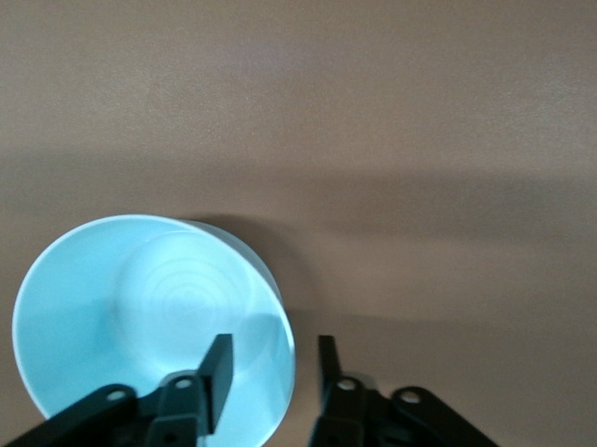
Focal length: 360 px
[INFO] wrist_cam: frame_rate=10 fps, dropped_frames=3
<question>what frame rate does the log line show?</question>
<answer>10 fps</answer>
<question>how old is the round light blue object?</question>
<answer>I can't tell its age from the photo.</answer>
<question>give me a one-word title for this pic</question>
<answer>Cup</answer>
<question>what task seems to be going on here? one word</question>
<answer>Grasping</answer>
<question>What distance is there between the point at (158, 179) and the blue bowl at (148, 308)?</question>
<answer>About 2.6 inches</answer>
